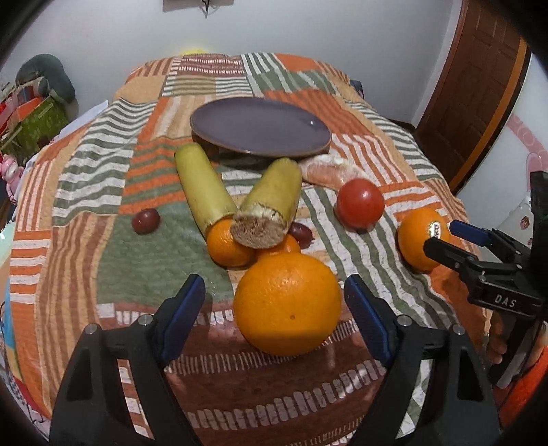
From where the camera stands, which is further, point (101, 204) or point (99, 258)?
point (101, 204)

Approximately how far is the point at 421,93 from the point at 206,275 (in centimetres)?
237.9

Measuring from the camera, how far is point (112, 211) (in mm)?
167

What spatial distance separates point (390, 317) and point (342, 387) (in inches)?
2.88

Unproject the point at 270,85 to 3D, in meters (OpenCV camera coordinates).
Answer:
(-0.010, -0.301, 0.398)

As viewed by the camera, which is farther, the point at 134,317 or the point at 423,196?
the point at 423,196

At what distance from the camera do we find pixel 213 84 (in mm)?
392

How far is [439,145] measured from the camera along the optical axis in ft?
4.788

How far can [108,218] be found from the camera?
158mm

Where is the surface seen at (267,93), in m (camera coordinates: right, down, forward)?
(-0.015, -0.262, 0.377)

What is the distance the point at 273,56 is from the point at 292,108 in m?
0.364

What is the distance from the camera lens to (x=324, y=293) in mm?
104

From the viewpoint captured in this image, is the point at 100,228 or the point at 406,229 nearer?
the point at 100,228

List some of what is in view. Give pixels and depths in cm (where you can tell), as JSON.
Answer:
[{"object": "wooden door", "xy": [480, 86]}, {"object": "large orange", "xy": [287, 303], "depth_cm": 9.8}, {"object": "red tomato", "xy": [359, 201], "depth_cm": 17.5}, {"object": "purple plate", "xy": [260, 127], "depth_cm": 28.1}]

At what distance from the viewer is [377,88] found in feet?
4.495

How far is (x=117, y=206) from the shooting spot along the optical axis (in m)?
0.173

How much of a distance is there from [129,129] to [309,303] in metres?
0.347

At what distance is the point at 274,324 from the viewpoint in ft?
0.313
